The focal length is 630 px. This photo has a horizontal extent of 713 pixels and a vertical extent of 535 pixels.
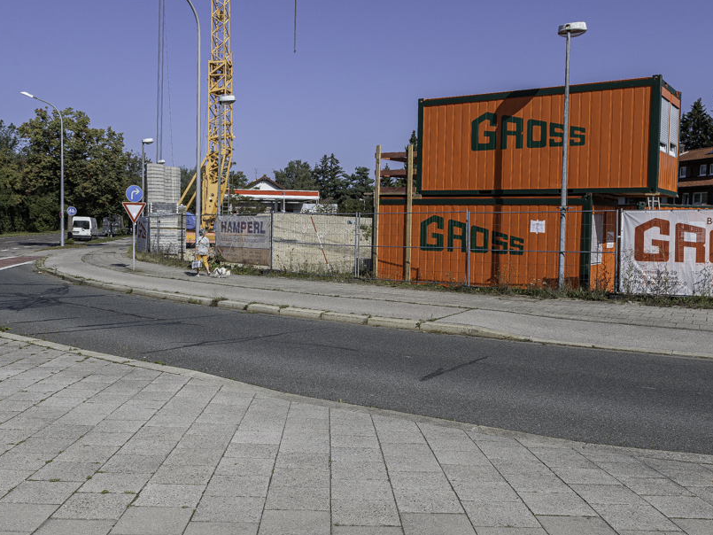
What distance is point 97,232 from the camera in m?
63.8

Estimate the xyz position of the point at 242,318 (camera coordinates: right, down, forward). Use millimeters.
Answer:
(-2208, 980, 12010)

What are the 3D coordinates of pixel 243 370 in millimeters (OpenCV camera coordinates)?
(-1386, 1257, 7612)

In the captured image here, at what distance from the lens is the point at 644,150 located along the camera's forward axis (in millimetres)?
15449

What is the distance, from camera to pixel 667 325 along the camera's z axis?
37.5 feet

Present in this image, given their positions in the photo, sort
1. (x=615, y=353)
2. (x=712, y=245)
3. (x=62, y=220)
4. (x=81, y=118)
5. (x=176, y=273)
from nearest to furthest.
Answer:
1. (x=615, y=353)
2. (x=712, y=245)
3. (x=176, y=273)
4. (x=62, y=220)
5. (x=81, y=118)

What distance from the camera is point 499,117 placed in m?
17.1

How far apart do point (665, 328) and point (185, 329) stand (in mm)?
8262

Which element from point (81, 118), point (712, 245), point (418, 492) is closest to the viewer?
point (418, 492)

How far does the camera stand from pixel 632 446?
17.3ft

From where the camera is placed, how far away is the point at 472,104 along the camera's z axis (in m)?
17.4

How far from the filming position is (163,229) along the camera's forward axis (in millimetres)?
32065

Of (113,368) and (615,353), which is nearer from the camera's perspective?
(113,368)

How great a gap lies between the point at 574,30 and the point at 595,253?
5.37m

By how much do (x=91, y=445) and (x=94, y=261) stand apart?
22.9 m

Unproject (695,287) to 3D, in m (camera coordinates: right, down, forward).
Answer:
(7.37, 0.43, 14.08)

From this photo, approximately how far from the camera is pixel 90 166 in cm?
4343

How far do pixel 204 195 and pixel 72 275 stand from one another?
19570 millimetres

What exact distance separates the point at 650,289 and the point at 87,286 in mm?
14626

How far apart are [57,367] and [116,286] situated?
9.97 meters

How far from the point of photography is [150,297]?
15.2m

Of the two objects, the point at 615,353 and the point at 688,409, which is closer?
the point at 688,409

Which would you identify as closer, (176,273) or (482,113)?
(482,113)
